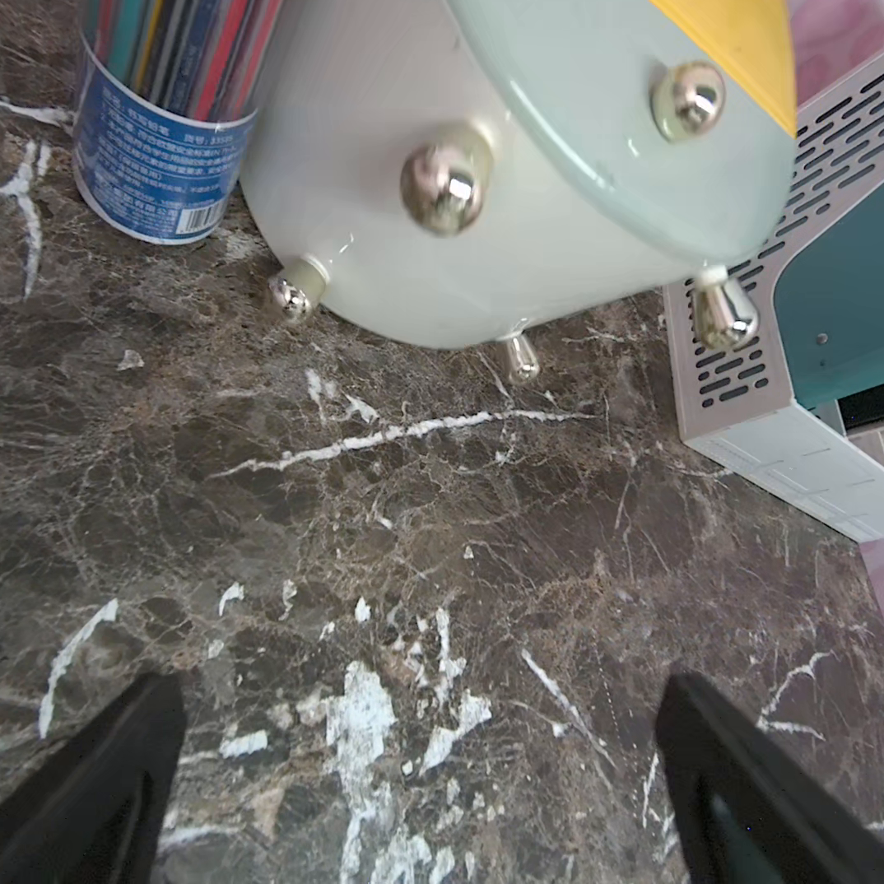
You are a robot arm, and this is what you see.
(1) Please report the distance between the lens and the knob at (446, 172). Report lengths in mm.
Solution: Roughly 162 millimetres.
(2) With the gripper opened to 50 millimetres, will the knob at (446, 172) fit between the fingers? Answer yes or no.
Solution: yes
